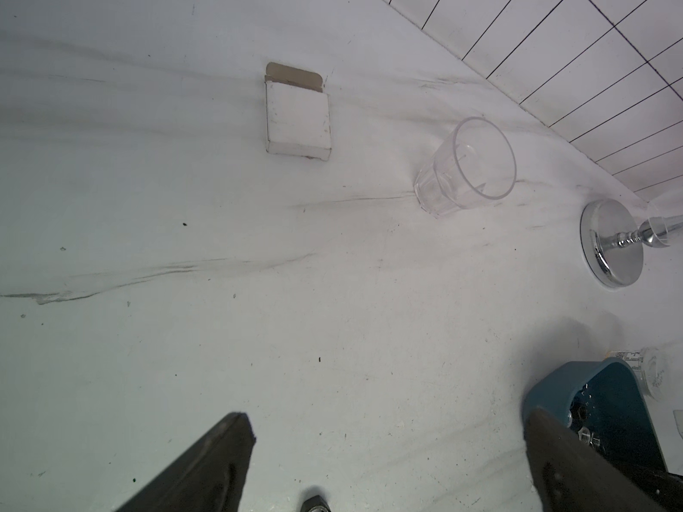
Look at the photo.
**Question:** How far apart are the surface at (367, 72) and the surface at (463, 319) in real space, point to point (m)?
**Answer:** 0.307 metres

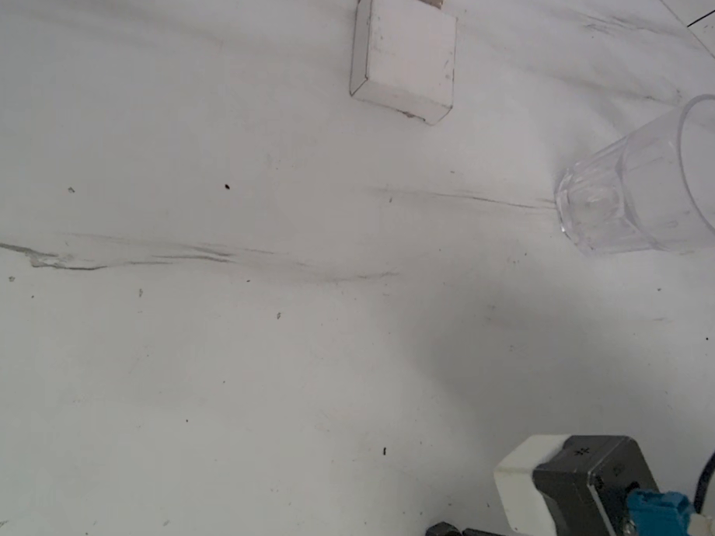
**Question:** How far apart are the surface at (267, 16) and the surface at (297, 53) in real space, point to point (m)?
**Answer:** 0.026 metres

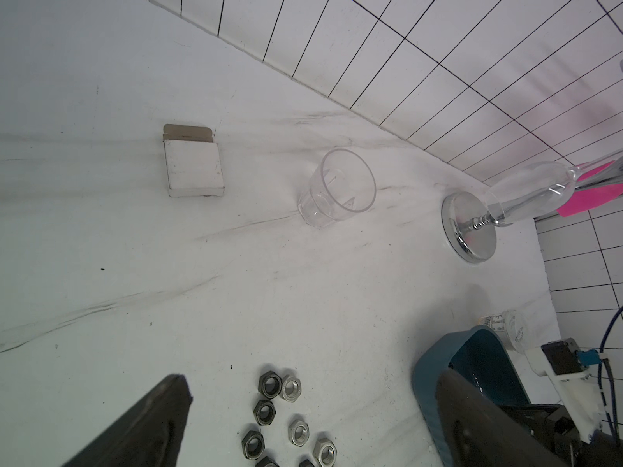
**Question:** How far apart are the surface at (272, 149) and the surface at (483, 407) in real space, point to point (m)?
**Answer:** 0.377 metres

